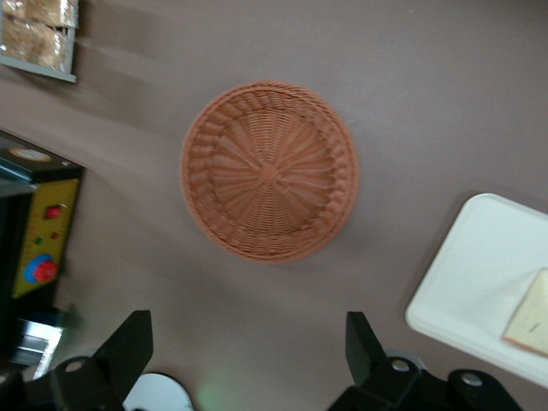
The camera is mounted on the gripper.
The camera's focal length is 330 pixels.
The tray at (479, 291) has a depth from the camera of 56.3 centimeters.
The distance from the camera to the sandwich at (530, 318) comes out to 55.6 centimeters.
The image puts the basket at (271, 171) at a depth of 57.5 centimeters.
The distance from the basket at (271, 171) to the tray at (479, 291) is 41.2 centimeters.
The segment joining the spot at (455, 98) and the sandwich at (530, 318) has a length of 38.8 centimeters.
